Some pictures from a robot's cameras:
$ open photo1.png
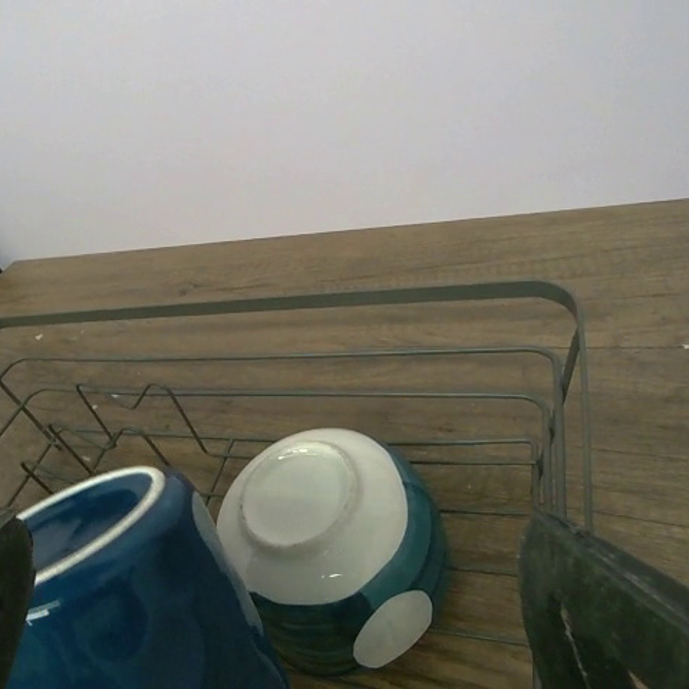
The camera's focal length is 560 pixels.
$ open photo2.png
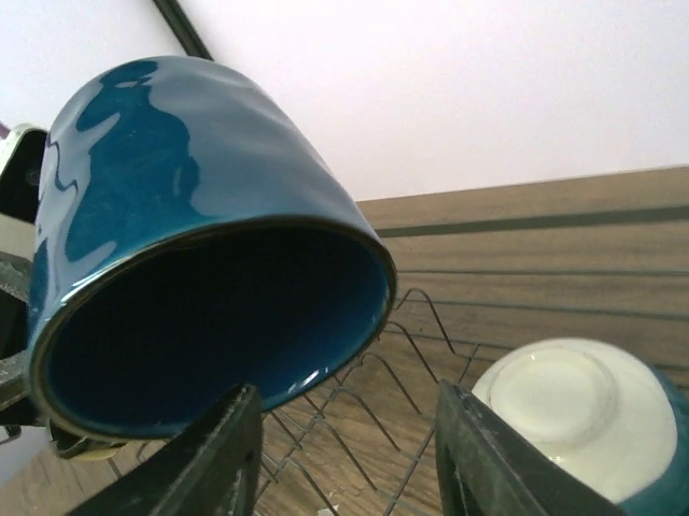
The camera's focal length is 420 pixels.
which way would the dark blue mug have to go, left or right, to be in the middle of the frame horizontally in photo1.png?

right

